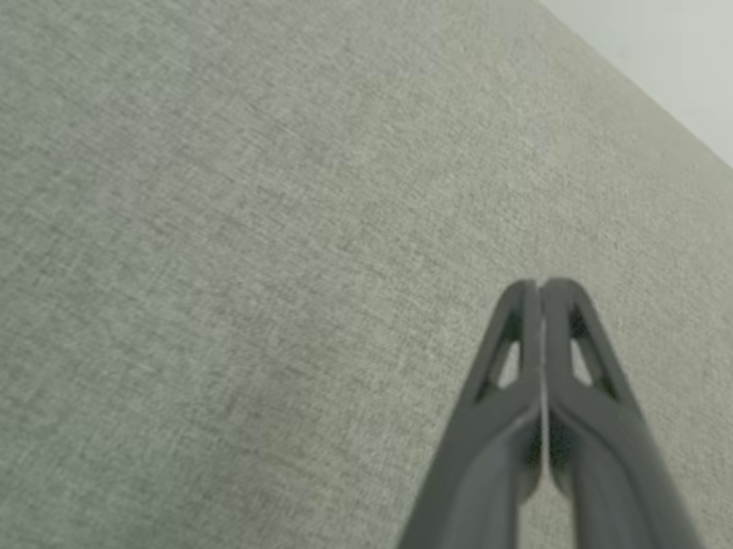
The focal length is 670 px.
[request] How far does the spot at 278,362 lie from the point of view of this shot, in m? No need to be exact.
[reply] It's roughly 0.16 meters from the lens.
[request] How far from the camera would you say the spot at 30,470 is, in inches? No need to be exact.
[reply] Roughly 5 inches from the viewpoint.
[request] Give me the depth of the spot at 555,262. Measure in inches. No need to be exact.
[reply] I'd estimate 8 inches.
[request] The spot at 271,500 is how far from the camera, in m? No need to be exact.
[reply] The depth is 0.14 meters.
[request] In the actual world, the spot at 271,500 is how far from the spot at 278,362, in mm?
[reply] I get 28 millimeters.
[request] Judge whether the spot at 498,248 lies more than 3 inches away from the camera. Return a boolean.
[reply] true
